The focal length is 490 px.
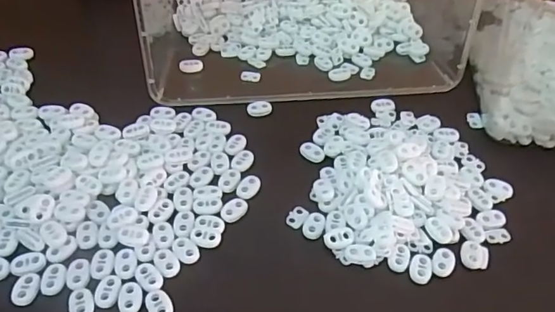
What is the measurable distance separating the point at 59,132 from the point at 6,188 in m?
0.065

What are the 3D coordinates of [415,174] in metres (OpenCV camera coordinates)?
(0.110, 0.014, 0.394)

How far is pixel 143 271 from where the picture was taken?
0.342 metres

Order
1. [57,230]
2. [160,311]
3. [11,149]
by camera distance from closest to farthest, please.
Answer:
[160,311], [57,230], [11,149]

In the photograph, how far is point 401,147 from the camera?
406 mm

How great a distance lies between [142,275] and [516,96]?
35.2 cm

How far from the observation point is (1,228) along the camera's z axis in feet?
1.172

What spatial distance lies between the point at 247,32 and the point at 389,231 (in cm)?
27.7

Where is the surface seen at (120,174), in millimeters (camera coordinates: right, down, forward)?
(-123, 14, 385)

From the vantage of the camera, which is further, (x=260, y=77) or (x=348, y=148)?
(x=260, y=77)

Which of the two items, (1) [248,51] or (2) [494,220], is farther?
(1) [248,51]

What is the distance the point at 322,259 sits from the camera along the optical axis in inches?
14.52

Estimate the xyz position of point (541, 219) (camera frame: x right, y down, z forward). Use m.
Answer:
(0.203, 0.049, 0.379)

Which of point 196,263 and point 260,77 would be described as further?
point 260,77

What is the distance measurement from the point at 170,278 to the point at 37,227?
10.5cm

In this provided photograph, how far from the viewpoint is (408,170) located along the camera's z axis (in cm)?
39.5

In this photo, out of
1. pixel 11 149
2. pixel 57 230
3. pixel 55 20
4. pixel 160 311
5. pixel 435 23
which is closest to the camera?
pixel 160 311

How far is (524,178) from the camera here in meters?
0.415

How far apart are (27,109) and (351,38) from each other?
32.0 centimetres

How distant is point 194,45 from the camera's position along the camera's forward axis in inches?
20.25

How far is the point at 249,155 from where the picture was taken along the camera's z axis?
0.418 metres

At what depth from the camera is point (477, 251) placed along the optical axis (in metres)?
0.363

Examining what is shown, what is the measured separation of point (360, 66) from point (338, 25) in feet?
0.195
